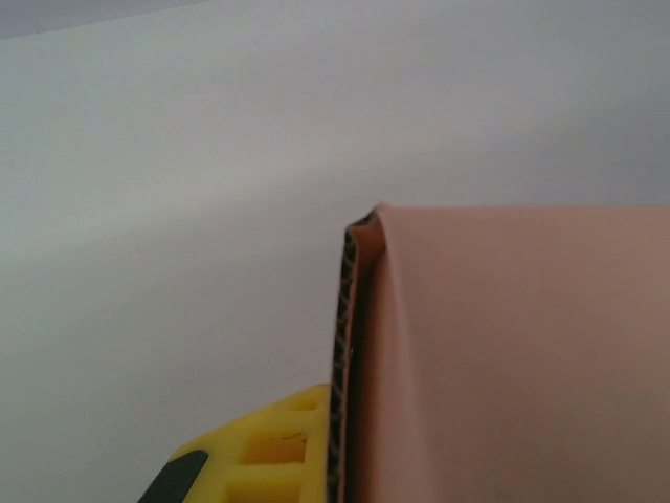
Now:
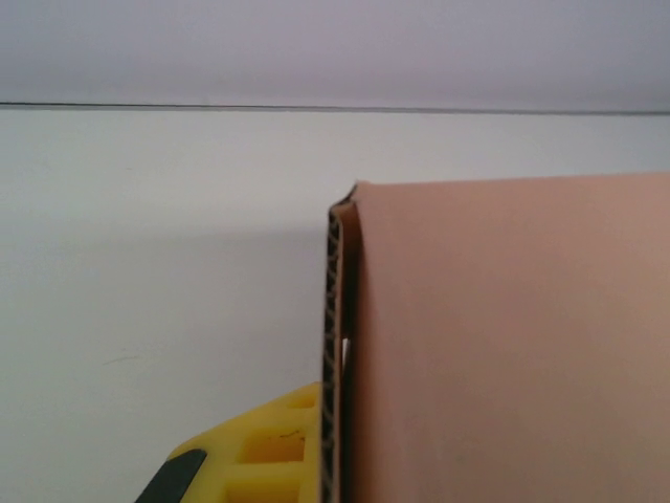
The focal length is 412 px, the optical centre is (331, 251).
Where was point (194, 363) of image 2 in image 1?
[24, 371]
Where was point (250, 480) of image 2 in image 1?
on the gripper
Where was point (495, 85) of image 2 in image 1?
out of view
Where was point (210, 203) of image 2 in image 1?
[48, 138]
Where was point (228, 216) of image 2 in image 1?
[75, 148]
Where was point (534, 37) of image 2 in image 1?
out of view
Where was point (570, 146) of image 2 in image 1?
out of view
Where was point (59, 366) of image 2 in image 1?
out of view
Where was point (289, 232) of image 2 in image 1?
[169, 148]
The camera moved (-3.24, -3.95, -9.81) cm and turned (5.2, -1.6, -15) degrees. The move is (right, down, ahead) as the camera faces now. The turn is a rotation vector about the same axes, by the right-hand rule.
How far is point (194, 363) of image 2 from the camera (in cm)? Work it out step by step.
In image 1: (24, 371)
Lens distortion: small
Without the rotation = (24, 371) rotated by (-5.2, 1.6, 15) degrees = (10, 326)
Disparity in x = 10 - 194 = -184 px
Pixels from centre = 10 - 331 = -321 px
Depth = (focal length * move right - pixels from centre * move ahead) / disparity = (412 * (-3.24) - (-321) * (-9.81)) / (-184) = (-1334.88 - 3149.01) / (-184) = -4483.89 / (-184) = 24.4 cm
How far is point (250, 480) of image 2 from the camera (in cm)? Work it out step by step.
In image 1: it moves with the camera, so can't triangulate
Depth by eye: about 5.9 cm
